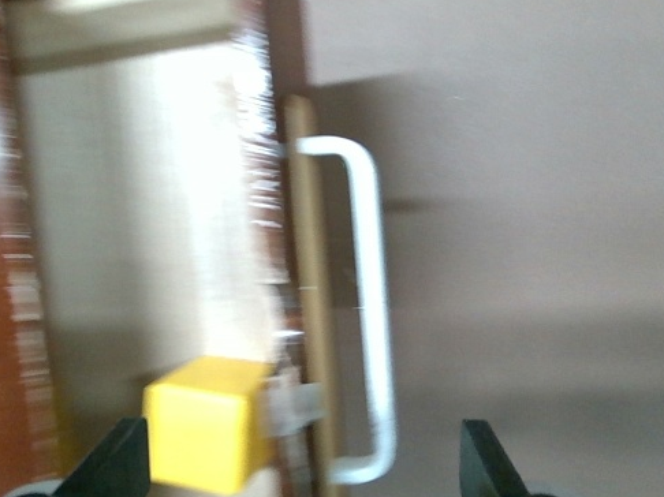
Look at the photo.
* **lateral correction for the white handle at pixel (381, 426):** Right
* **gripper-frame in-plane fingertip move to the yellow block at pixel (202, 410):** Left 5 cm / down 3 cm
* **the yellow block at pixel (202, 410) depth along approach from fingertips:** 9 cm
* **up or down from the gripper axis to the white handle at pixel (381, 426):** Down
